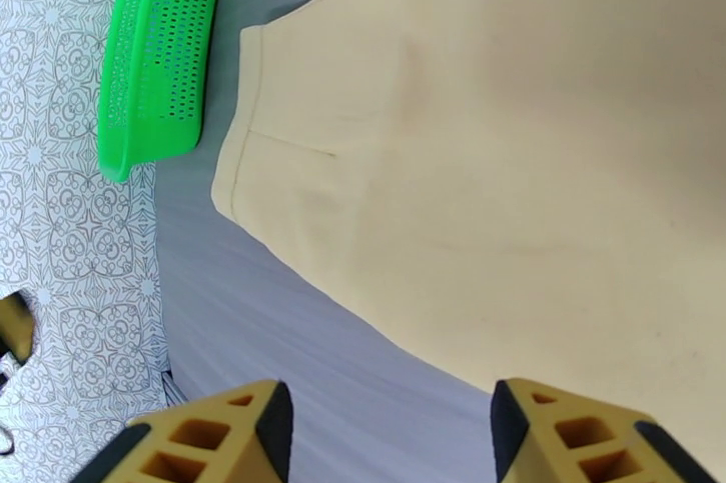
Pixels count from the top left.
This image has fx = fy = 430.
[request] Which would be closer to the fingertips, the green basket located at [156, 49] or the mustard-yellow cloth located at [521, 142]?
[reply] The mustard-yellow cloth.
